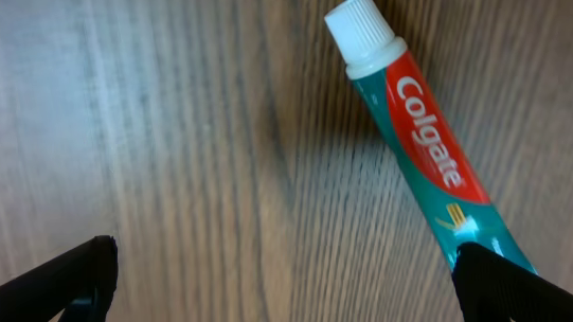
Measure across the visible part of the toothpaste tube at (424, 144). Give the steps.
True size ≈ 2.0 cm
Opposite edges: (398, 160), (449, 131)
Size in pixels = √((449 - 398)² + (160 - 131)²) = 59 px
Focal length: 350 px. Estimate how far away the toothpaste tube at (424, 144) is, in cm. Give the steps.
Distance = focal length × true size / size in pixels = 350 × 2.0 / 59 = 11.9 cm
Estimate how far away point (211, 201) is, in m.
0.152
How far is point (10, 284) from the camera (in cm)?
6.6
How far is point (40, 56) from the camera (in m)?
0.135
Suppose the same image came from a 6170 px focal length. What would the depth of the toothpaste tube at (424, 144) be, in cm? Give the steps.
Distance = focal length × true size / size in pixels = 6170 × 2.0 / 59 = 209.2 cm
